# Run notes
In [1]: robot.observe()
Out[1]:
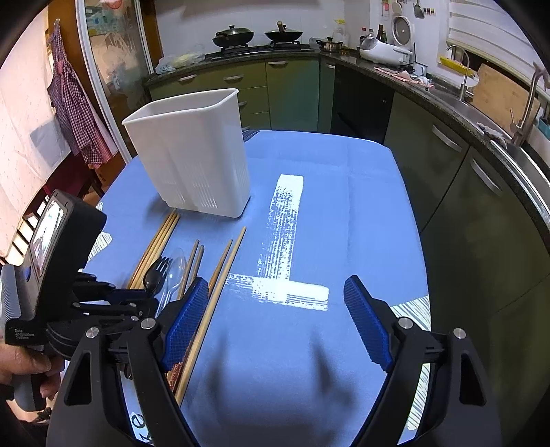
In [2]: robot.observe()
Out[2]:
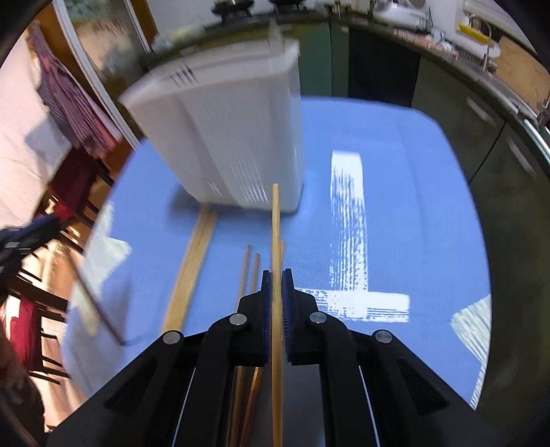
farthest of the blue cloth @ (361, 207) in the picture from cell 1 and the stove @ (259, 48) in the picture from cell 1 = The stove.
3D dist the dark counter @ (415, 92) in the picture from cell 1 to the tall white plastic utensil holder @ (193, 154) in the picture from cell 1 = 74 cm.
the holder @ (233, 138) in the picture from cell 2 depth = 14 cm.
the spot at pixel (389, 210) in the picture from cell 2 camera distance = 20 cm.
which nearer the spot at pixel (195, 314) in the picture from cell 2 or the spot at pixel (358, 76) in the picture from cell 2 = The spot at pixel (195, 314) in the picture from cell 2.
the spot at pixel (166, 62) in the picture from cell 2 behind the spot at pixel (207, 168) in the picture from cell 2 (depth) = 77 cm.
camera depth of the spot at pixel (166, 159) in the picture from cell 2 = 18 cm.
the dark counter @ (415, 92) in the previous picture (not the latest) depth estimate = 49 cm.
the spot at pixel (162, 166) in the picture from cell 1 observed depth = 23 cm.
